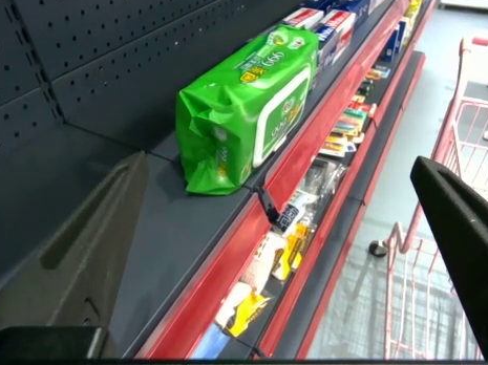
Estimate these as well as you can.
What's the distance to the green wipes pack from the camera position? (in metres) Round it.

Roughly 0.30 m from the viewpoint.

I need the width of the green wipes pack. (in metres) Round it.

Probably around 0.11 m.

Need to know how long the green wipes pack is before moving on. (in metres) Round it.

Around 0.21 m, longest side.

